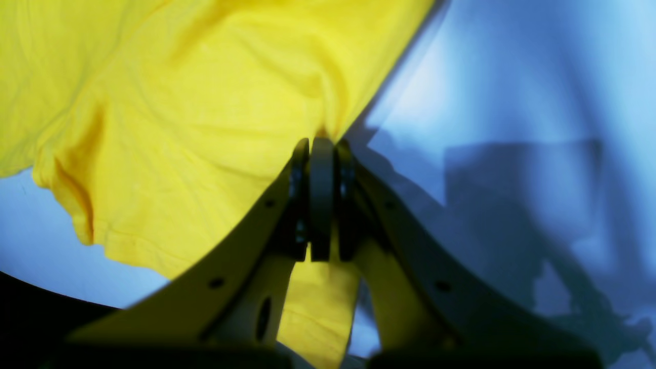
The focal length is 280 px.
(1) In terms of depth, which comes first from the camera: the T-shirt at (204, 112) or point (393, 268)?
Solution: point (393, 268)
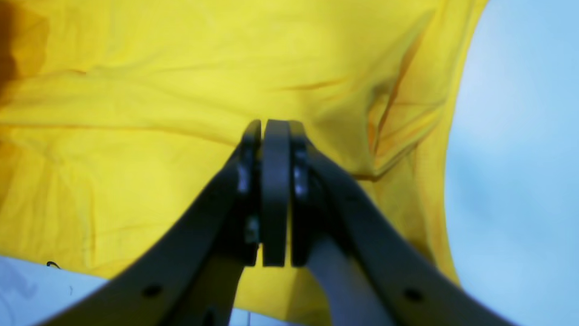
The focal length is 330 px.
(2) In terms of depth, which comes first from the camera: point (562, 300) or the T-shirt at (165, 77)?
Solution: point (562, 300)
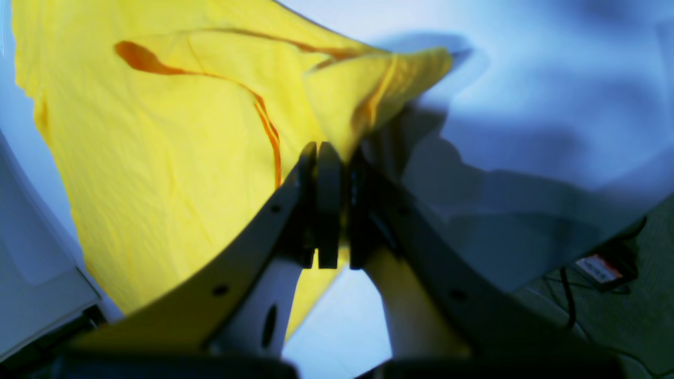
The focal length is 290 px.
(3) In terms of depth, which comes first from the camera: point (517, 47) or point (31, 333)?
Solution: point (517, 47)
